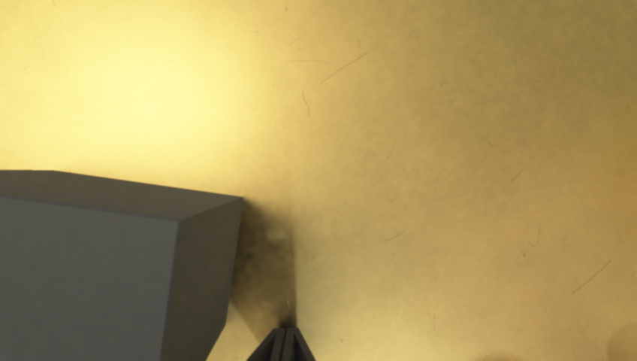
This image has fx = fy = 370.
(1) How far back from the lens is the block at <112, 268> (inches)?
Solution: Estimated at 2.6 inches.
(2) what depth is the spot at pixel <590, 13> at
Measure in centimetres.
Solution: Around 13.2 centimetres.
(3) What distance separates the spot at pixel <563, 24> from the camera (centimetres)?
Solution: The camera is 13.2 centimetres from the spot at pixel <563, 24>.
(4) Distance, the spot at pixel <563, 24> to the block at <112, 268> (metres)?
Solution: About 0.158 metres, straight-line.
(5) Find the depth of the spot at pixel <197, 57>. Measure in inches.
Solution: It's about 5.1 inches away.
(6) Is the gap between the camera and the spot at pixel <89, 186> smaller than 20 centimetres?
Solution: Yep.
